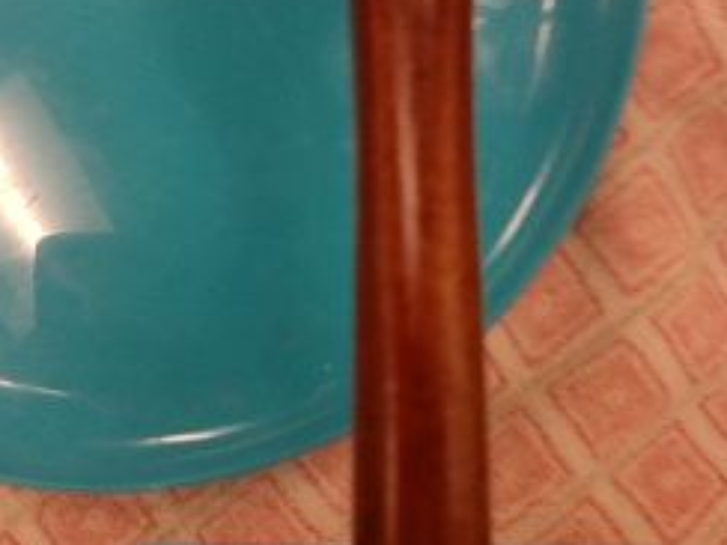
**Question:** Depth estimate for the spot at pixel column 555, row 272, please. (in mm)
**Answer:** 170 millimeters

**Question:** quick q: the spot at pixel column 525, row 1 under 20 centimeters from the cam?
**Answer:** yes

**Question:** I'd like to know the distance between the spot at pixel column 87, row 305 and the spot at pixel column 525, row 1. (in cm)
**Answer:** 9.4 centimeters

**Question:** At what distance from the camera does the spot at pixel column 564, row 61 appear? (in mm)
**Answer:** 159 millimeters

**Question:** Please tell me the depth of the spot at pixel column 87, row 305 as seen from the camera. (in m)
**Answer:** 0.162 meters

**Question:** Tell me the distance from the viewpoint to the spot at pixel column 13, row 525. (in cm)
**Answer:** 16.9 centimeters

